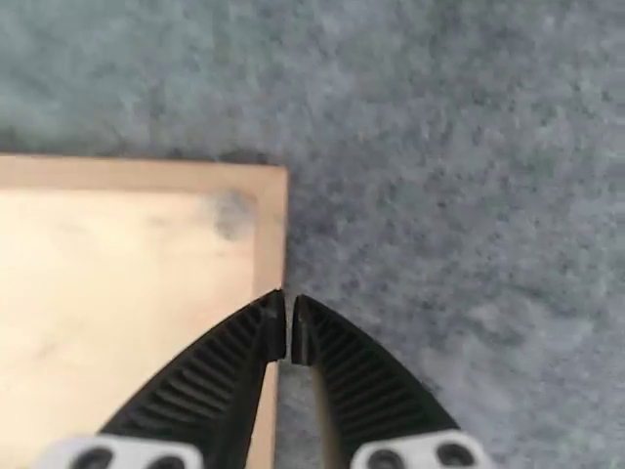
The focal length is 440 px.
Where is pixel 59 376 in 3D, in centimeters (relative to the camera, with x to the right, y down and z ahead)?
(-8.7, 5.1, 15.6)

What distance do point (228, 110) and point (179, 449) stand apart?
0.104 metres

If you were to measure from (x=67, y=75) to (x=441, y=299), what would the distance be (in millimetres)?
148

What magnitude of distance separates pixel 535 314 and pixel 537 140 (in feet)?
0.216

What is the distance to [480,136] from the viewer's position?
15.7 cm

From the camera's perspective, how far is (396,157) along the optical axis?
155 millimetres

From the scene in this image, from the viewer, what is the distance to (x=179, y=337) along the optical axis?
0.519 feet

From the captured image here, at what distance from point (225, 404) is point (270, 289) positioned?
0.070 metres

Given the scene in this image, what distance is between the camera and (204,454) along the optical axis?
0.075m

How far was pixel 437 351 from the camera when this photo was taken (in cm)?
17.1

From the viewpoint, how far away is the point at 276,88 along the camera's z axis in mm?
147

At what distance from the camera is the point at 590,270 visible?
171mm

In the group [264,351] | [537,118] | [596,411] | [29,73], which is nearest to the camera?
[264,351]

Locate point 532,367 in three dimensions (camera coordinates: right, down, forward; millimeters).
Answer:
(89, 55, 176)

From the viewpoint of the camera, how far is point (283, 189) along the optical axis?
0.490 feet

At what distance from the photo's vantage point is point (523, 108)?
0.513 feet

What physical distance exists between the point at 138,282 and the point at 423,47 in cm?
12.5

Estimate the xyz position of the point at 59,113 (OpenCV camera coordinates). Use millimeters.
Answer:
(-78, -36, 140)

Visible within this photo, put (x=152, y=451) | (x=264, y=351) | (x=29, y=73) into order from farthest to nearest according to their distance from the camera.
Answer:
(x=29, y=73)
(x=264, y=351)
(x=152, y=451)

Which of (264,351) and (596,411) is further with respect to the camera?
(596,411)

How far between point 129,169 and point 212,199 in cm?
2.8

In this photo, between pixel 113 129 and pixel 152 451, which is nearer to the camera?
pixel 152 451
